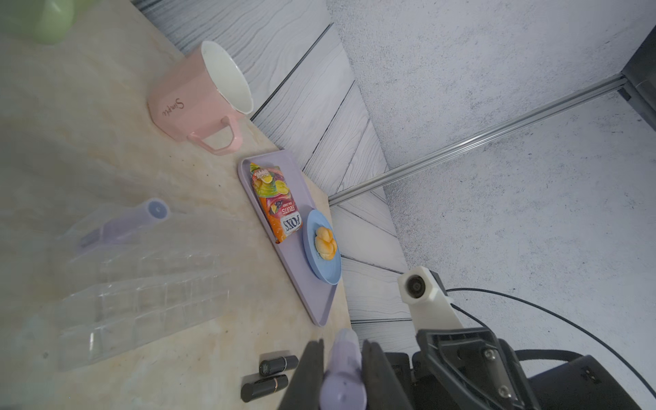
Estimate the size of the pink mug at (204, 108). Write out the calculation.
Real span ≈ 12.2 cm
Opposite edges: (174, 139), (241, 72)
Span in pixels = √((241 - 174)² + (139 - 72)²) = 95 px
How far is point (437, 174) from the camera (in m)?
0.834
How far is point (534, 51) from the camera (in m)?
0.578
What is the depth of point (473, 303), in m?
0.689
